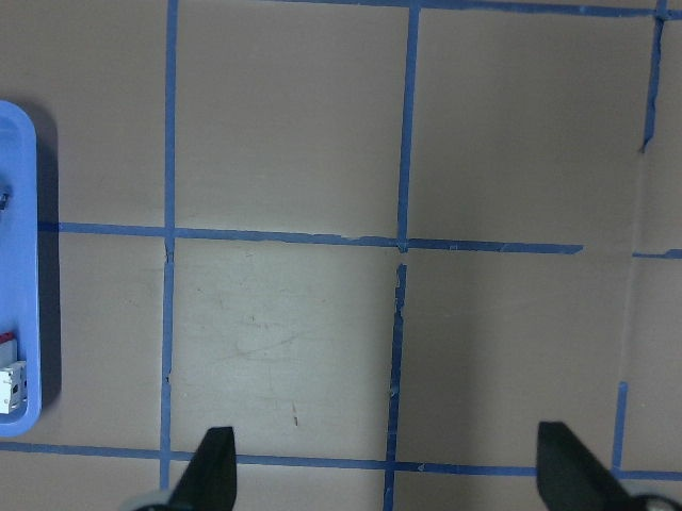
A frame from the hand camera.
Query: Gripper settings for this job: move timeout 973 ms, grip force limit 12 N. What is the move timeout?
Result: 973 ms
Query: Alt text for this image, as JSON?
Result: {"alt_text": "Overhead view of a tan surface with a blue tape grid, a blue tray at the left edge and dark gripper fingers at the bottom"}
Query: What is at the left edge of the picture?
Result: It is a blue tray with rounded corners, holding a few small items.
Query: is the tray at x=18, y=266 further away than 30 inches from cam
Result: no
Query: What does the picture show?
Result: A robot's or hand-held gripper hovers over a tan surface marked into a grid with blue tape, with a blue tray holding a few small items at the left edge.
